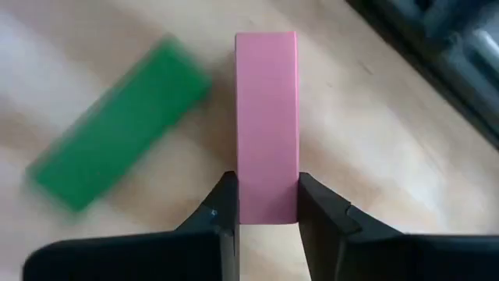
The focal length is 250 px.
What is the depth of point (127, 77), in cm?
11.3
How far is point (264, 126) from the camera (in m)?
0.102
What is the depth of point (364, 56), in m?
0.139
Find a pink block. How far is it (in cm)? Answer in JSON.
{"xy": [266, 50], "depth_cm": 10.1}
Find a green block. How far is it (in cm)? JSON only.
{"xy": [83, 164], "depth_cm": 10.2}
